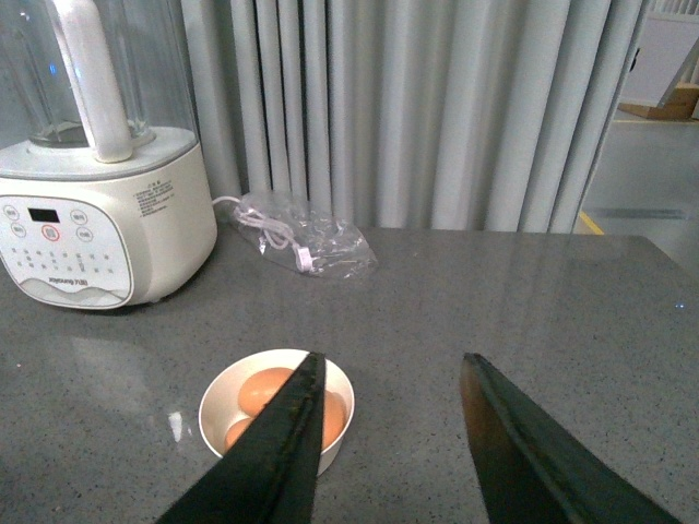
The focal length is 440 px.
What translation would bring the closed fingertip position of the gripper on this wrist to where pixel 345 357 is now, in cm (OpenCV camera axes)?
(-1.2, 7.1, 35.2)

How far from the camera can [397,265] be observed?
62.2cm

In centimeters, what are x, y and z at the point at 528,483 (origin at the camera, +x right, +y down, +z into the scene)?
(2.9, 3.5, 7.0)

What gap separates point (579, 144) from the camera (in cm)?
64.5

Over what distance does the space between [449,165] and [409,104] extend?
4.65 inches

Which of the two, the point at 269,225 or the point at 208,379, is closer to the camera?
the point at 208,379

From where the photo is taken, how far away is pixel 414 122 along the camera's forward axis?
0.666 m

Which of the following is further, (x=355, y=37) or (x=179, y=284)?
(x=355, y=37)

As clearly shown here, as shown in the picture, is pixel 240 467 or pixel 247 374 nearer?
pixel 240 467

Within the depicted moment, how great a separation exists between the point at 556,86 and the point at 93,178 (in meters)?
0.598

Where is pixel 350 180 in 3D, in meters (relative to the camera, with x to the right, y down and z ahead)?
(0.000, -0.142, 0.716)

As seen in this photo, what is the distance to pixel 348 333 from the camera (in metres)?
0.487

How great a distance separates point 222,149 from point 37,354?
1.307ft

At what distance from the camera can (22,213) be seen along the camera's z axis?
0.432 meters

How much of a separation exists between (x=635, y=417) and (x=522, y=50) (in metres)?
0.492

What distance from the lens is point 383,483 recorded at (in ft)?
1.080

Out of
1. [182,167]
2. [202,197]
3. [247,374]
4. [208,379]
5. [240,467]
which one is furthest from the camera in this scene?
[202,197]

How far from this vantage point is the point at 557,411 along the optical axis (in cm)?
39.1

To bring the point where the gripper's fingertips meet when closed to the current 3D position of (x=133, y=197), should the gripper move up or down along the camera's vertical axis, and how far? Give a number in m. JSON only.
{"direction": "up", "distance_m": 0.095}

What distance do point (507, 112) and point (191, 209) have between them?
483 millimetres

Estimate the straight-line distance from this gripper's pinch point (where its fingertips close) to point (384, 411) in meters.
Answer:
0.309

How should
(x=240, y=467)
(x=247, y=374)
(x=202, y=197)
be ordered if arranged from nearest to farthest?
(x=240, y=467) < (x=247, y=374) < (x=202, y=197)

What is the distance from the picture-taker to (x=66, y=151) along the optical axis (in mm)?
468

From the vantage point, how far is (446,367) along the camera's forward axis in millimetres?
440

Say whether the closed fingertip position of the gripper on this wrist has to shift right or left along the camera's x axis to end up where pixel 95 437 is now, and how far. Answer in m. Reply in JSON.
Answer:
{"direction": "left", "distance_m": 0.224}

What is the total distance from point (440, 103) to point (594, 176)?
0.269 meters

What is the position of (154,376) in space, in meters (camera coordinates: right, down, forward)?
(-0.193, 0.108, 0.428)
